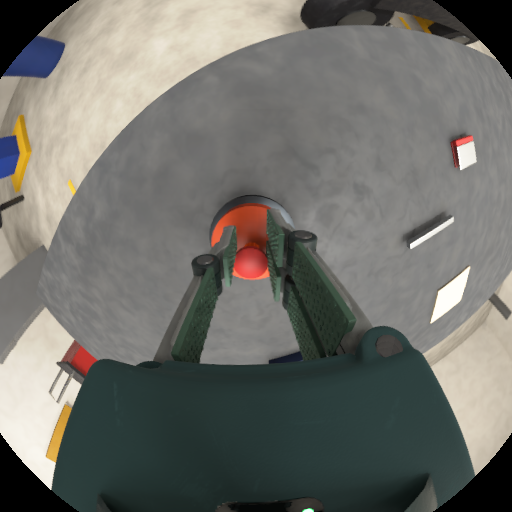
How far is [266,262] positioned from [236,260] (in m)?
0.030

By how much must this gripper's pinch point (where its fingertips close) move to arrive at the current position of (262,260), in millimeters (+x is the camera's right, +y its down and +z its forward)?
(10, 13, 10)

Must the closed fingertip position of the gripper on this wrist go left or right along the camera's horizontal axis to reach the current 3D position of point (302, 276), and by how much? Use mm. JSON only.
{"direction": "right", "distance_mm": 30}

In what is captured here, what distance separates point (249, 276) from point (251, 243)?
40 mm

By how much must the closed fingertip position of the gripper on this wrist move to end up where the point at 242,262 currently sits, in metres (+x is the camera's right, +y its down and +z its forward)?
(-0.010, 0.015, 0.010)

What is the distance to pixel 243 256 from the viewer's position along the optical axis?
18.3 centimetres

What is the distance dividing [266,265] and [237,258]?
3.0 centimetres

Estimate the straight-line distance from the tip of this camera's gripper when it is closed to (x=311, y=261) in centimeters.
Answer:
9.1

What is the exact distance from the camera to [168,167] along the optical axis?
0.684ft

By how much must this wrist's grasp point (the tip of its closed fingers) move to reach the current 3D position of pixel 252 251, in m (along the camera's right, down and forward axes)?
(0.000, 0.005, 0.007)

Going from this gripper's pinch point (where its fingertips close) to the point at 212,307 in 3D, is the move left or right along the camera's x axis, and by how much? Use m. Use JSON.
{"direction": "left", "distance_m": 0.024}

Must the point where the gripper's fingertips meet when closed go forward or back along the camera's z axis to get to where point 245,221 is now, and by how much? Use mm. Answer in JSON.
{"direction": "forward", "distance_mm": 32}

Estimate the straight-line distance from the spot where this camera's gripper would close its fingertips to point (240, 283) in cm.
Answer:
13.1

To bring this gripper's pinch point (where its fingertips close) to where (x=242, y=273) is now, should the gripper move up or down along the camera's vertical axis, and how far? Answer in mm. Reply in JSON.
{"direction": "down", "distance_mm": 27}

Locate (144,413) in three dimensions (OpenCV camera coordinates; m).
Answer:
(-0.025, 0.035, 0.026)

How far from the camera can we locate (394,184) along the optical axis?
0.209 metres

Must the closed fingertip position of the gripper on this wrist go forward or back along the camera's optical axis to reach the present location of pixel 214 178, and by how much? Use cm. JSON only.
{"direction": "forward", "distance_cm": 4.2}

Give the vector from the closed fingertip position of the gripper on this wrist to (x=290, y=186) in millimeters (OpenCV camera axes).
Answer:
(47, -78, 46)

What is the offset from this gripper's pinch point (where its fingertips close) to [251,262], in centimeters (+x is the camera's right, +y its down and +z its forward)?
(-0.1, 1.5, 0.9)

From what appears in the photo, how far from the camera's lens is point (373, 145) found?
18.6cm
